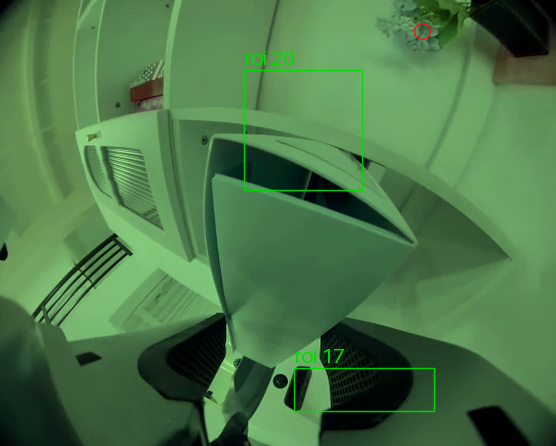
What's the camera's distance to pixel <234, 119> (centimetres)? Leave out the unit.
14.8
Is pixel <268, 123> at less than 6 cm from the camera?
no
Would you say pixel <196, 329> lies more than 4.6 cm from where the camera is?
yes
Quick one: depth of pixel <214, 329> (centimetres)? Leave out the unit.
7.0
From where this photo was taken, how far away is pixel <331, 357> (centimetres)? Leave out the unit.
6.4
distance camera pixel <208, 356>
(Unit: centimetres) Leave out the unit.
6.2
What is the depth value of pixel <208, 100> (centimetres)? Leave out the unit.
22.6
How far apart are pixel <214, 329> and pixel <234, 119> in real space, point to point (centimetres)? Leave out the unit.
18.6
